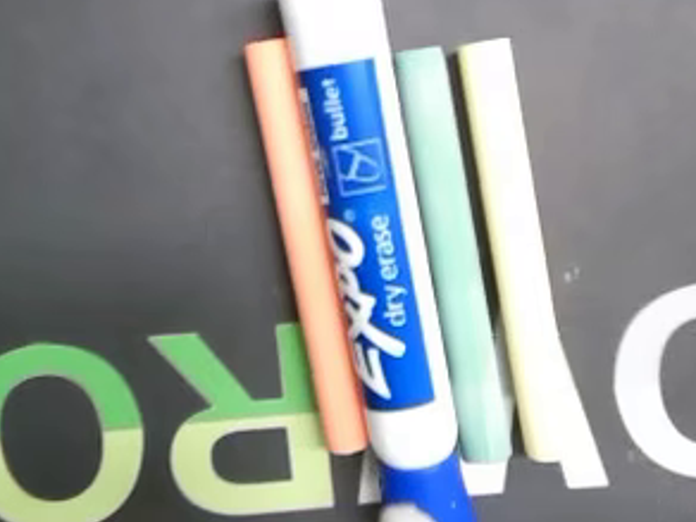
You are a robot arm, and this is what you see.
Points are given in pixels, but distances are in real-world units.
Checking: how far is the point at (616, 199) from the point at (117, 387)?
Somewhere around 11 cm.
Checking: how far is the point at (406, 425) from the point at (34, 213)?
Somewhere around 8 cm.
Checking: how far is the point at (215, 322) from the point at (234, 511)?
Somewhere around 4 cm.
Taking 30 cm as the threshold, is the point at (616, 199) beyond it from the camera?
No
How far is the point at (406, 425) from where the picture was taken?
15 cm from the camera.
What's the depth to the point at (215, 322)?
The point at (215, 322) sits about 17 cm away.
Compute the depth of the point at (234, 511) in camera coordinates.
The point at (234, 511) sits about 18 cm away.
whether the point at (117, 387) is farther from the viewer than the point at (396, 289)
Yes
